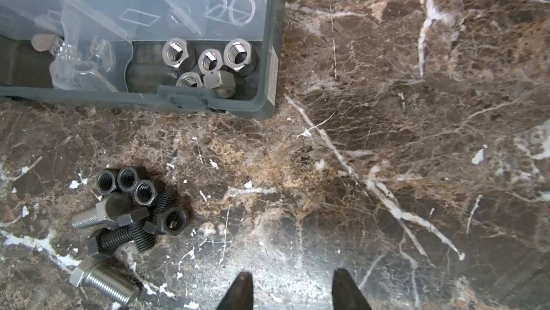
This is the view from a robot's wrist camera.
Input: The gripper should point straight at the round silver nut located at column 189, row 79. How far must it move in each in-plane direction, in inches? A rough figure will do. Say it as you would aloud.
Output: Left: three inches / up: two inches
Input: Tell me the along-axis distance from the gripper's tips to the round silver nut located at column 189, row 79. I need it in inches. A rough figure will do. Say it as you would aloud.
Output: Five inches
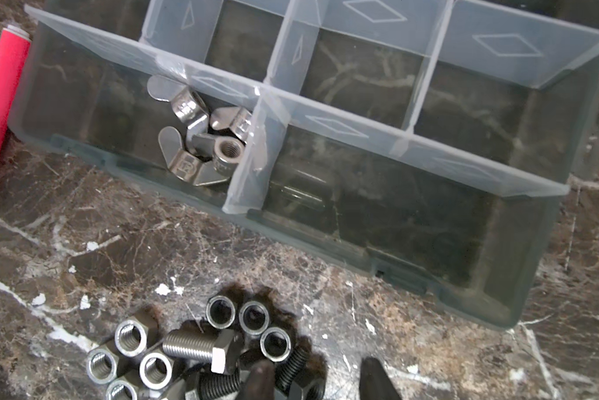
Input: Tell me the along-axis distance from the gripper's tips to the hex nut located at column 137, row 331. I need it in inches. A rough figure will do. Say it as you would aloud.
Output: Four inches
